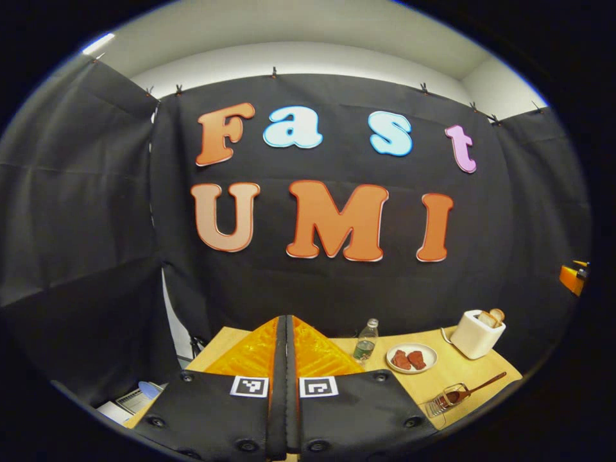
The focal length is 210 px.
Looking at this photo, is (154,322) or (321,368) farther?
(154,322)

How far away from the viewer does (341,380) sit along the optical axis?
0.197 feet

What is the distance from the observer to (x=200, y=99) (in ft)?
2.338

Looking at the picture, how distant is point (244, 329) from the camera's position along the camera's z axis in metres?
0.828

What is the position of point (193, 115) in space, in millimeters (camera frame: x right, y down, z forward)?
(-526, -643, 724)

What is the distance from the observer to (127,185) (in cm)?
59.2

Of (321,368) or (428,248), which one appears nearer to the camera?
(321,368)

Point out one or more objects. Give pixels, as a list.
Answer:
- wooden table [469, 375]

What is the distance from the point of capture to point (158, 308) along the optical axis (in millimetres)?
738

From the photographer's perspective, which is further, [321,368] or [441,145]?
[441,145]

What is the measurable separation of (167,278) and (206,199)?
497 millimetres

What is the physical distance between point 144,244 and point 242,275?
48.1 centimetres

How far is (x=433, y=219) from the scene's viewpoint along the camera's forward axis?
71.5cm

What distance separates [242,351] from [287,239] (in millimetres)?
667

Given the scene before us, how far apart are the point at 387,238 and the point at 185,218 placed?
0.860 m

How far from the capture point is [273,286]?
0.779 meters

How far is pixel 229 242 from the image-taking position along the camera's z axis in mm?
781

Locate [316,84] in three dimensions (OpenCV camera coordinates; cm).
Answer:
(6.6, -73.7, 69.2)
